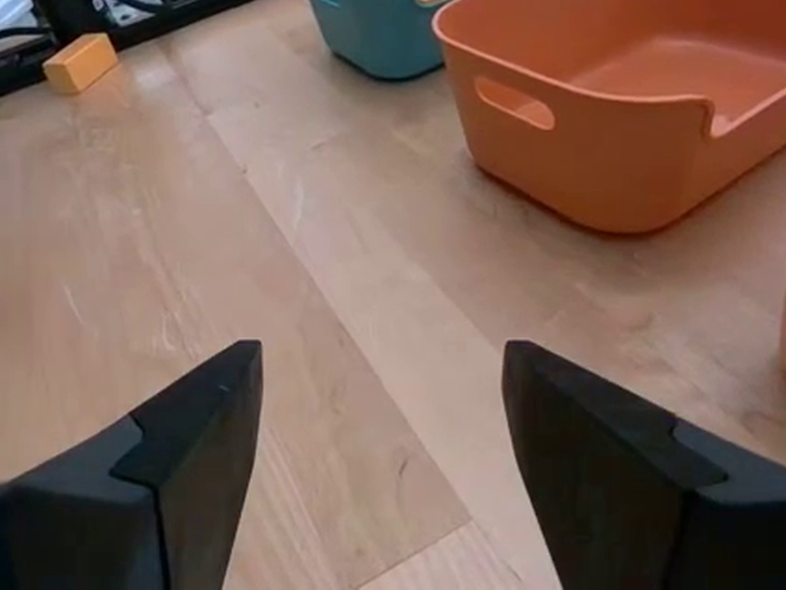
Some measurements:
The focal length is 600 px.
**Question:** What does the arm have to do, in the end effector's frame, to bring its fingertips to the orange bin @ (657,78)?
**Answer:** Right by 7.3 inches; up by 1.3 inches; forward by 10.8 inches.

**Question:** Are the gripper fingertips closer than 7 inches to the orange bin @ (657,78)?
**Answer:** No.

